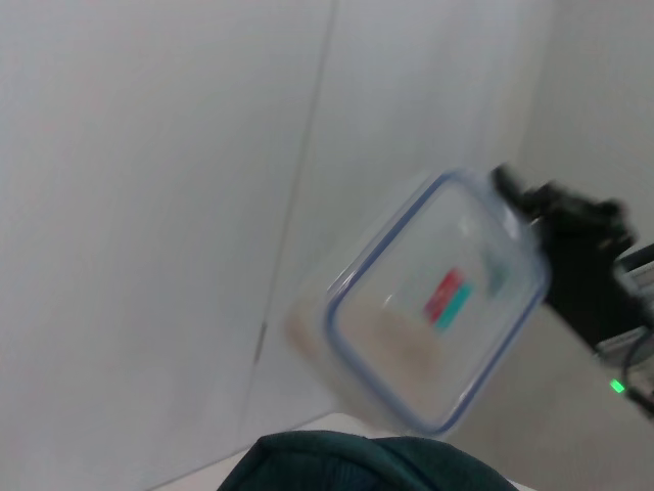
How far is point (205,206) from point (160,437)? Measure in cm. 19.7 centimeters
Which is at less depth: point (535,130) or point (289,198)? Point (289,198)
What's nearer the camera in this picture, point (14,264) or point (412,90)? Point (14,264)
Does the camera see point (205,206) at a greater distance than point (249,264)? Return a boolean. False
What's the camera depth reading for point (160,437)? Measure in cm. 52.3 centimeters
